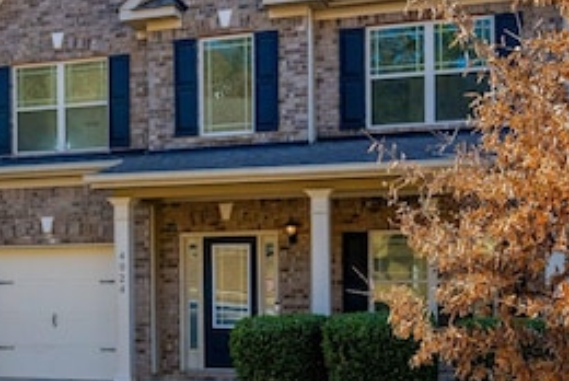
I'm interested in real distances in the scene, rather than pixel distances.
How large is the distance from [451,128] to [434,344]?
7.41 metres

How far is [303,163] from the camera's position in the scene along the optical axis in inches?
423

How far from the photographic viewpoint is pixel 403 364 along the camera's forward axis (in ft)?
28.0

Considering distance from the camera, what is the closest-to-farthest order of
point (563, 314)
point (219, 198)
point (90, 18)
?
point (563, 314) < point (219, 198) < point (90, 18)

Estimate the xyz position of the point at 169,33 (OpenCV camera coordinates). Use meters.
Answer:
(-1.78, -2.39, 12.93)

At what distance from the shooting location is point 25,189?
1256 centimetres

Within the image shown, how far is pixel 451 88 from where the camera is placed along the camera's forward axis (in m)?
12.1

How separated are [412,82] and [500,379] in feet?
26.6

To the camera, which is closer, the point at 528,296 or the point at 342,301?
the point at 528,296

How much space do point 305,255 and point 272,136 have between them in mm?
1811

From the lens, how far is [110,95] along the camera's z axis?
13.4 m

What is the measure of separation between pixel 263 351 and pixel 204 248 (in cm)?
375

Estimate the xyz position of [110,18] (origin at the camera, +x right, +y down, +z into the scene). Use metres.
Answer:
(-2.82, -2.76, 13.54)

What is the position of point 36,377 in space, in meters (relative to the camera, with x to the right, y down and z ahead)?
(-3.80, 2.86, 12.41)

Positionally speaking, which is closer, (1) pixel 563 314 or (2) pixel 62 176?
(1) pixel 563 314

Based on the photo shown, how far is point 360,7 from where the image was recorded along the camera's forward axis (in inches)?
490

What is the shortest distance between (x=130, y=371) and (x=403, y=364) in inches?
169

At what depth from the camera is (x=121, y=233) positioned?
11.4m

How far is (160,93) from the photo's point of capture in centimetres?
1289

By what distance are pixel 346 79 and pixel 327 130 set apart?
0.77m

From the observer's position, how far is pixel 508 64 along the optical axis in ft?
15.0

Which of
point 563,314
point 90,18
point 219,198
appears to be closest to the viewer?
point 563,314

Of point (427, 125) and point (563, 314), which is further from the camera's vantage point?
point (427, 125)
